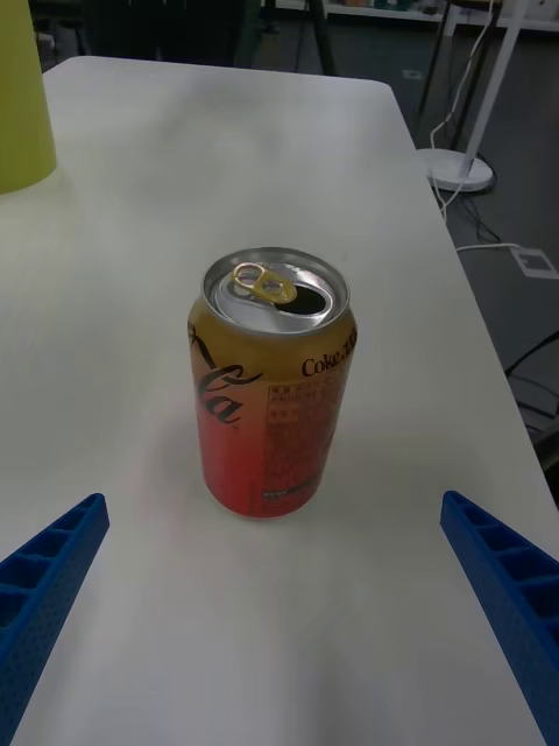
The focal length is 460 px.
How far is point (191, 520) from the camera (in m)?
0.233
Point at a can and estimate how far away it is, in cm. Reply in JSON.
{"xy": [270, 356], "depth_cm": 15.5}
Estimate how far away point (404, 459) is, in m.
0.267
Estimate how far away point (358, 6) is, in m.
4.791
